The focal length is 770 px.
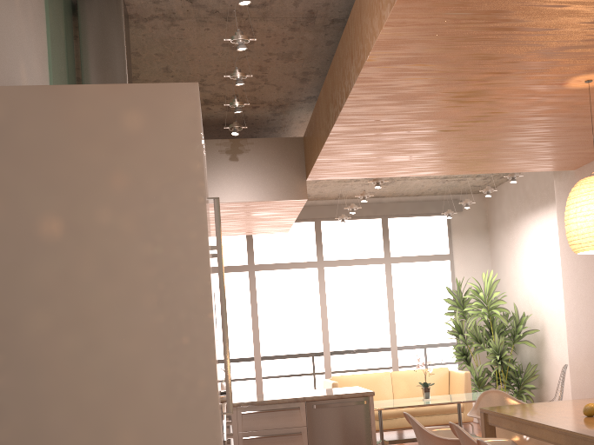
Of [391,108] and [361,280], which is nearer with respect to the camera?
[391,108]

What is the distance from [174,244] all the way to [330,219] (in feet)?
29.2

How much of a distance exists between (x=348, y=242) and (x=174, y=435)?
903 cm

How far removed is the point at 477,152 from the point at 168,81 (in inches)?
99.4

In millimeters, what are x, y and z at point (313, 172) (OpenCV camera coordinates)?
(146, -427, 6731)

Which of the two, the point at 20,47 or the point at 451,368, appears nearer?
the point at 20,47

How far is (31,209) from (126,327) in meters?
0.50

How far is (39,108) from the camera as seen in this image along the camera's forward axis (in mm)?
2674

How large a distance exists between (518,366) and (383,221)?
9.87ft

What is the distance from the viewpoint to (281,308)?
11.2 meters

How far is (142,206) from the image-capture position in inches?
104

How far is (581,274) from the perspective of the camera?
23.6 feet

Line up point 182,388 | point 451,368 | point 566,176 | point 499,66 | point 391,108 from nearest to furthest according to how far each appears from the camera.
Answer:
1. point 182,388
2. point 499,66
3. point 391,108
4. point 566,176
5. point 451,368

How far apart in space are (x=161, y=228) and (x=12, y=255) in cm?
49

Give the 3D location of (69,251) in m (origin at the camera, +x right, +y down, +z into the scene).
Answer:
(-0.75, 0.10, 2.61)

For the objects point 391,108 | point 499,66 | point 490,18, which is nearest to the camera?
point 490,18

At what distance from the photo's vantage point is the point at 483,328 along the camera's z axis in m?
10.0

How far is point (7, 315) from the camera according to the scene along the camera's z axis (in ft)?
8.39

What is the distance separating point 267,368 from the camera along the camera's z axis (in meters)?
11.1

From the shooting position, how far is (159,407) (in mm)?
2554

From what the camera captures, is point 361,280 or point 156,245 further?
point 361,280

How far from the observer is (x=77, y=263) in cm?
261

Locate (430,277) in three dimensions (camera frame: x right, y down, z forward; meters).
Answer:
(2.03, 0.83, 11.52)
